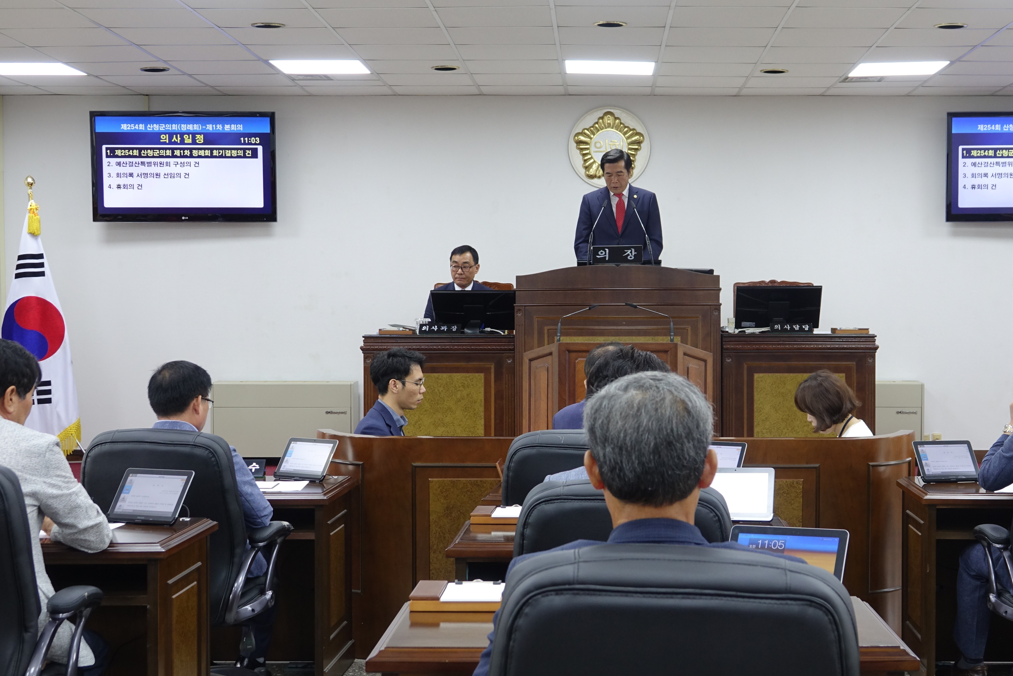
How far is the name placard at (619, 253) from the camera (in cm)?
953.9
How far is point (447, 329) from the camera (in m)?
9.57
